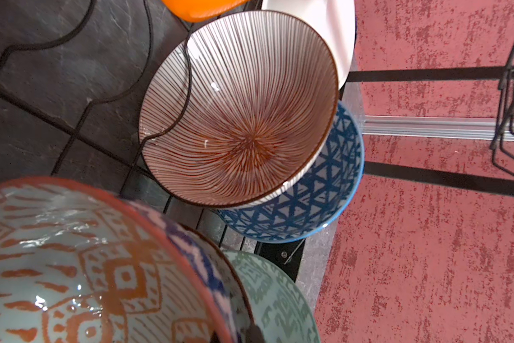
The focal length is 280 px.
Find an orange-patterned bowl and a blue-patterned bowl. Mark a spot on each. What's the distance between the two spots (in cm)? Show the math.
Orange-patterned bowl: at (244, 143), depth ~ 19.4 cm
Blue-patterned bowl: at (303, 210), depth ~ 20.8 cm
Gap in the image plane ~ 6.2 cm
Depth gap = 20.8 - 19.4 = 1.4 cm
Distance = sqrt(gap in the image plane**2 + depth gap**2) = sqrt(6.2**2 + 1.4**2) = 6.4 cm
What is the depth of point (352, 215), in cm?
69.9
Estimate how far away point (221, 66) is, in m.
0.189
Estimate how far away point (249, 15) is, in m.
0.169
